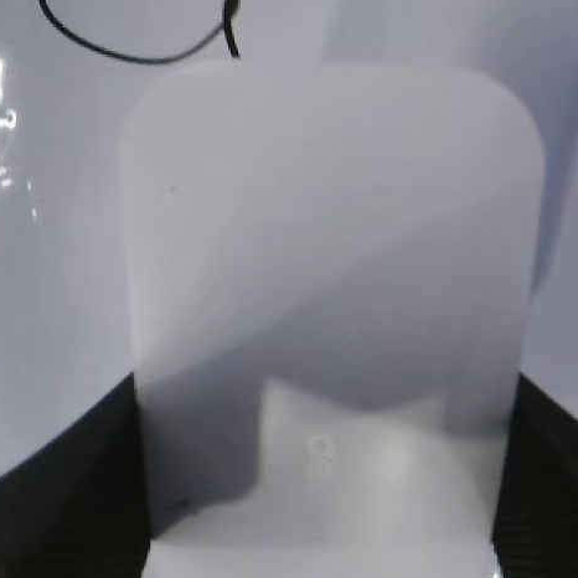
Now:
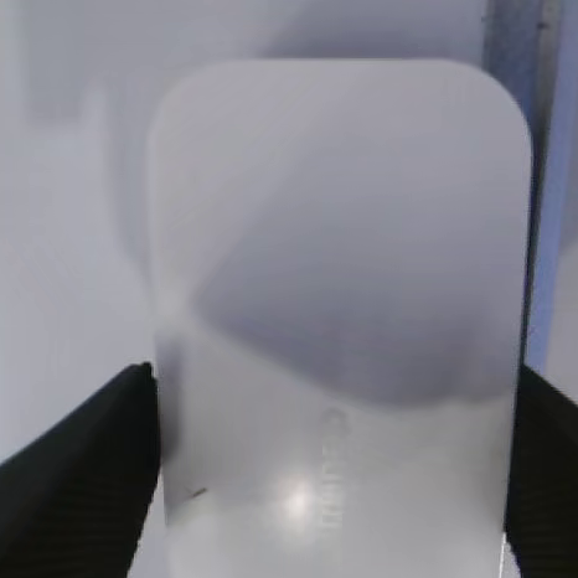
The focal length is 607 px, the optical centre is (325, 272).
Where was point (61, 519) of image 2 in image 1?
on the gripper
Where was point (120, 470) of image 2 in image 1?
on the gripper
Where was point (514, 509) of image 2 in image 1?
on the gripper
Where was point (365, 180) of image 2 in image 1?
out of view
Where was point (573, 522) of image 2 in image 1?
on the gripper
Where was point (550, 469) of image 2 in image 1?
on the gripper
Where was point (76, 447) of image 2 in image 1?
on the gripper
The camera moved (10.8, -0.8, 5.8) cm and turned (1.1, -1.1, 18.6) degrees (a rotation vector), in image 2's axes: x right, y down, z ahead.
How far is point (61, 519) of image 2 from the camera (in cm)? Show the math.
In image 1: it moves with the camera, so can't triangulate
Depth ≈ 7.9 cm
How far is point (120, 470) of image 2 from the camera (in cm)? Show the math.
In image 1: it moves with the camera, so can't triangulate
Depth ≈ 10.0 cm
